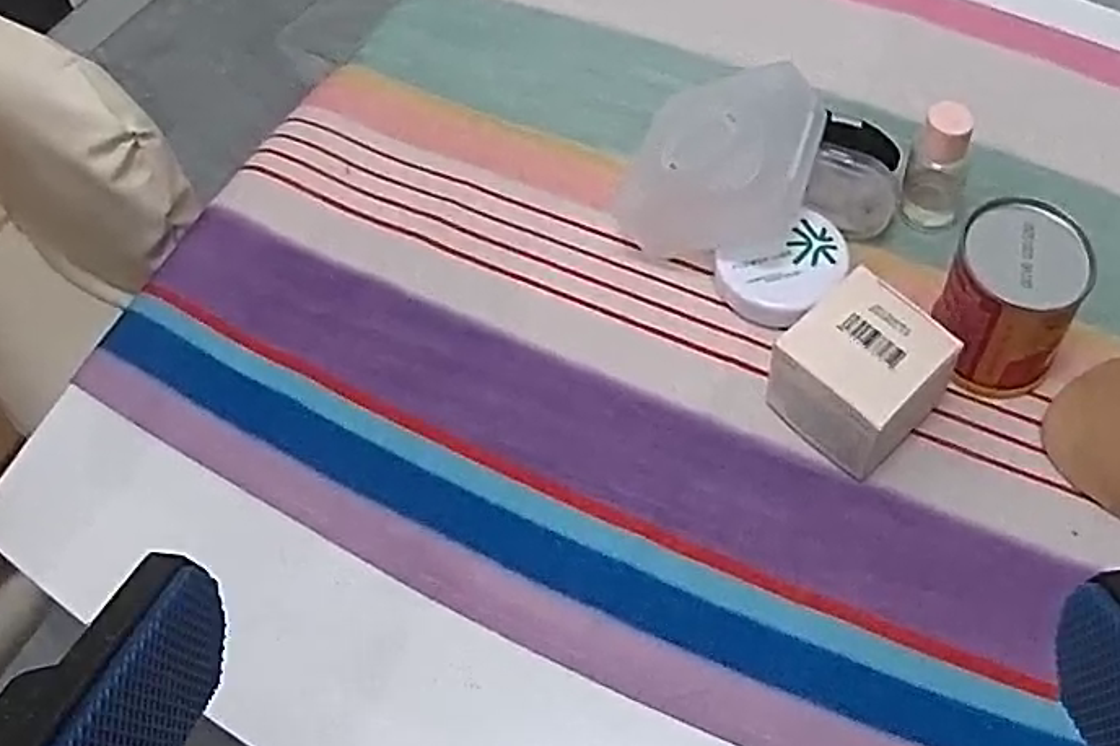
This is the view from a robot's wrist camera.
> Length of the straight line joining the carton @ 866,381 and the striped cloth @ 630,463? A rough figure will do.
95 mm.
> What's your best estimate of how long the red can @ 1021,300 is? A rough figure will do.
81 mm.
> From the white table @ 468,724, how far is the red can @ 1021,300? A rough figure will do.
245 mm.
